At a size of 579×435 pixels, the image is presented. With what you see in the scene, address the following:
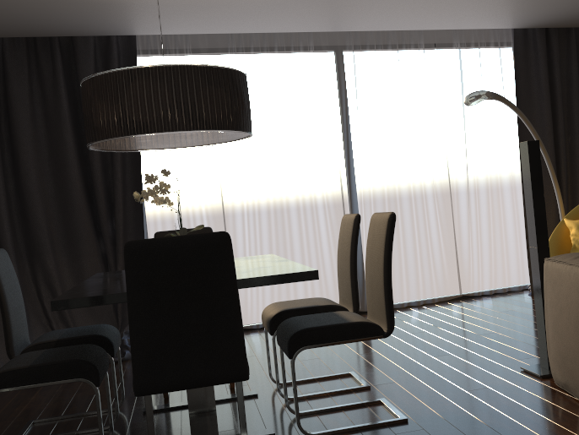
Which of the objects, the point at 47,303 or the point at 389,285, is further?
the point at 47,303

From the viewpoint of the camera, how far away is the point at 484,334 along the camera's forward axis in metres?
5.21

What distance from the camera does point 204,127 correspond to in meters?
3.44

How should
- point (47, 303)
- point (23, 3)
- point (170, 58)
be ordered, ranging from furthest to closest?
point (170, 58) → point (47, 303) → point (23, 3)

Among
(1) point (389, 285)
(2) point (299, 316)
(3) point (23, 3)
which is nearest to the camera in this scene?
(1) point (389, 285)

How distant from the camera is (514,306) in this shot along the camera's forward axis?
6334mm

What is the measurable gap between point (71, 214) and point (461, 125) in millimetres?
3617

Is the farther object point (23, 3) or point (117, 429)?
point (23, 3)

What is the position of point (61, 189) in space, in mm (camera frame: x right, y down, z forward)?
(-1793, -221, 6093)

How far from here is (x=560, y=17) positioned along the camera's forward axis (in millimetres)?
6387

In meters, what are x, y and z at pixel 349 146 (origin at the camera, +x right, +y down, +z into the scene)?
(0.56, -0.66, 6.87)

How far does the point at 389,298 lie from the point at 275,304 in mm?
1092

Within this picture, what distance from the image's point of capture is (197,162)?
652 cm

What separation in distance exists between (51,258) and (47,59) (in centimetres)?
156

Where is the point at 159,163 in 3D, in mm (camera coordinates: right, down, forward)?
(-1090, -459, 6455)

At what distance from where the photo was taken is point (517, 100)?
6846 mm

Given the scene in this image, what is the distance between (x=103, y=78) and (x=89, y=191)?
2933 millimetres

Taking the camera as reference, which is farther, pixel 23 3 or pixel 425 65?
pixel 425 65

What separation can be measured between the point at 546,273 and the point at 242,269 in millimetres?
1487

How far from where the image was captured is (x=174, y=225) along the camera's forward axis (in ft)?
21.0

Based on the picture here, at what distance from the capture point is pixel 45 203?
6.06m

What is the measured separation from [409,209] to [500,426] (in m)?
3.93

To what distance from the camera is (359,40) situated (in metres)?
6.86
